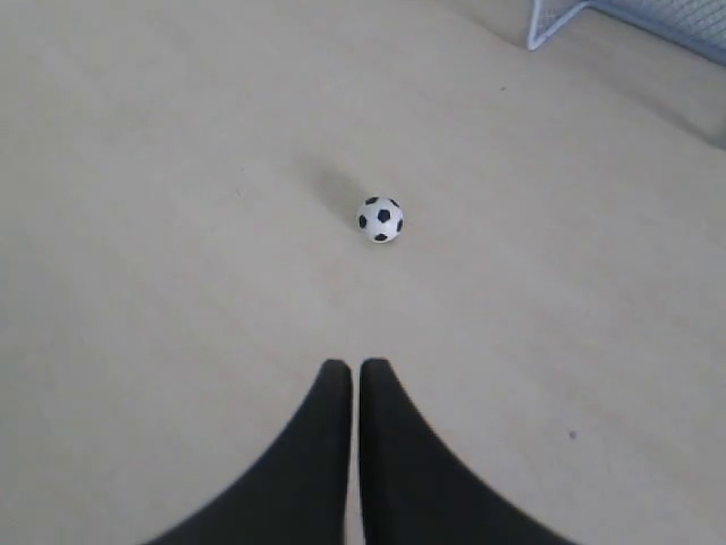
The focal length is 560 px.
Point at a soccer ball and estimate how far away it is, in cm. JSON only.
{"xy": [379, 215], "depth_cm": 41.5}
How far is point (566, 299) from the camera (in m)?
0.40
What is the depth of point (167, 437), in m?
0.39
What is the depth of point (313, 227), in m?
0.46
